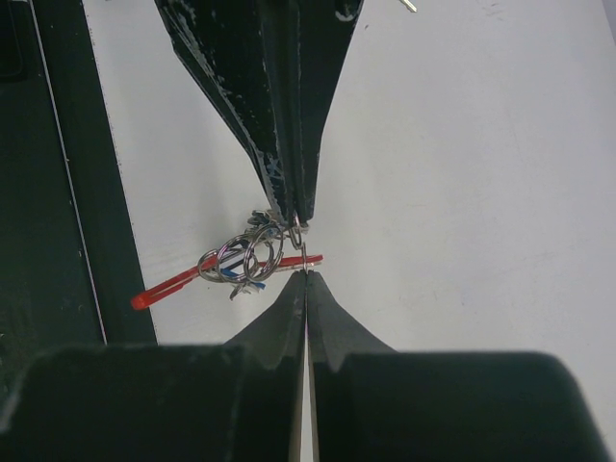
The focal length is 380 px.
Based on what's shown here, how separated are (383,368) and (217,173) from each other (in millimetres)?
316

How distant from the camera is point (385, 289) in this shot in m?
0.37

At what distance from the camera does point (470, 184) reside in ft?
1.40

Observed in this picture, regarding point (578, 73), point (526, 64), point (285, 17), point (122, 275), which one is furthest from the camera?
point (578, 73)

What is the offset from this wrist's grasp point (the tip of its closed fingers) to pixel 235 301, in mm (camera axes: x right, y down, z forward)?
(-61, 38, 169)

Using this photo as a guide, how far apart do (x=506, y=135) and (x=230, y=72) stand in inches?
17.94

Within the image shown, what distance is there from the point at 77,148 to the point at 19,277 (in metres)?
0.11

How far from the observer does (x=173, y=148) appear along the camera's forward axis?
0.32 m

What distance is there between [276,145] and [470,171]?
374 mm

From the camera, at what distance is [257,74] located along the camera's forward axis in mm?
94

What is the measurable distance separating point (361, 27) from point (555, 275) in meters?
0.37

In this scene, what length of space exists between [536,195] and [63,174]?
0.50m

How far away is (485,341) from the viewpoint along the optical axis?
404 millimetres

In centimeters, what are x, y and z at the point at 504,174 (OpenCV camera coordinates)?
(23.4, -7.3, 44.5)

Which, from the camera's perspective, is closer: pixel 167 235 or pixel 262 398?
pixel 262 398

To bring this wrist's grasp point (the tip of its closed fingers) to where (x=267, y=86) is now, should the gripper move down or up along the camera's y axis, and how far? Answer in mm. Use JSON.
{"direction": "up", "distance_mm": 57}

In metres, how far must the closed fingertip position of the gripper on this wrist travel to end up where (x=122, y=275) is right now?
0.20

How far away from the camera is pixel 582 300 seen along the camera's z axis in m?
0.46

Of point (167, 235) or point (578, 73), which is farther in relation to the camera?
point (578, 73)

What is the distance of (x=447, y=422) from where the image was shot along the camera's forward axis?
0.097 ft

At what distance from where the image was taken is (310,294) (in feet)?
0.39

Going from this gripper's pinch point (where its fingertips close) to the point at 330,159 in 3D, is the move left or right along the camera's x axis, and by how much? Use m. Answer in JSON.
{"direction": "right", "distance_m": 0.022}

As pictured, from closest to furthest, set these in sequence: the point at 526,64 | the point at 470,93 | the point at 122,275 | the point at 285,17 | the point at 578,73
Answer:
the point at 285,17, the point at 122,275, the point at 470,93, the point at 526,64, the point at 578,73

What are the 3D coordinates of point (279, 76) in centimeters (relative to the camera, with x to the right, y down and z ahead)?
(-0.8, -4.1, 9.7)

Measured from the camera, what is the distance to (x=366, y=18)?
0.41 meters

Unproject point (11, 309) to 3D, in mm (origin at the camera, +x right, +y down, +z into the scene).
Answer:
(-211, 52, 263)

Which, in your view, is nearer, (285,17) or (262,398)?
(262,398)
